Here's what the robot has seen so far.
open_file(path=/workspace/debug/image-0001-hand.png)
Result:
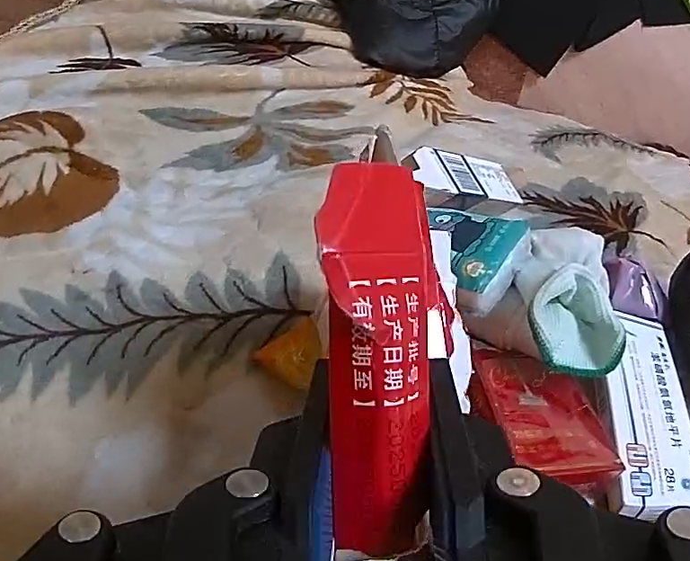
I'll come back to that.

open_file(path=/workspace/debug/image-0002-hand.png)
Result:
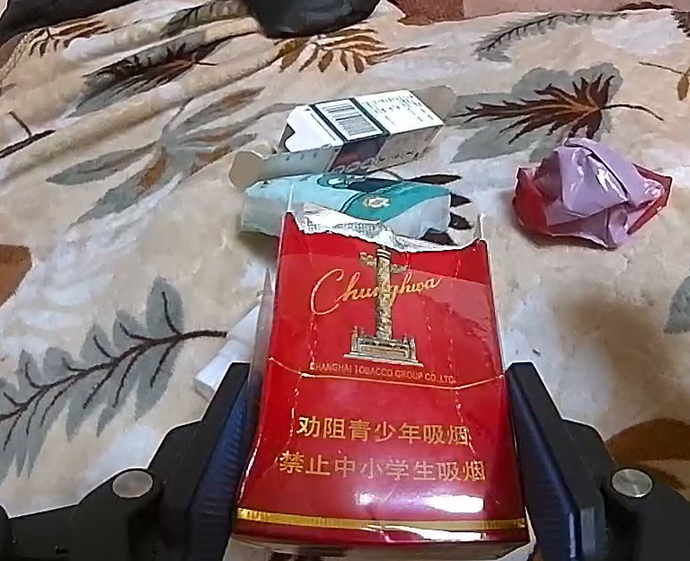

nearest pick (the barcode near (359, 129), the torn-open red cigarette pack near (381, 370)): The torn-open red cigarette pack.
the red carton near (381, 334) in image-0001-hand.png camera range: 9 cm.
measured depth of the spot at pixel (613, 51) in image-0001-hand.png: 58 cm.
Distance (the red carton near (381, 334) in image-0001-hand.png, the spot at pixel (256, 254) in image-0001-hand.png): 18 cm.
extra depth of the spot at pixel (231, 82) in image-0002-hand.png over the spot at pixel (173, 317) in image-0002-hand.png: 19 cm.
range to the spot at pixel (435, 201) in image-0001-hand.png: 30 cm.
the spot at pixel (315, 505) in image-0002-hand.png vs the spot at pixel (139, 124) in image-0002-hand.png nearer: The spot at pixel (315, 505) in image-0002-hand.png.
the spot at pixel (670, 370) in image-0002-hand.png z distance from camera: 19 cm.
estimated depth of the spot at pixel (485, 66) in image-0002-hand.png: 41 cm.
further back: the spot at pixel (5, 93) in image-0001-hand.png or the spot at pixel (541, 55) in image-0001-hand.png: The spot at pixel (541, 55) in image-0001-hand.png.
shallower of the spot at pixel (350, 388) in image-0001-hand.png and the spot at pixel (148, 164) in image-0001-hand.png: The spot at pixel (350, 388) in image-0001-hand.png.
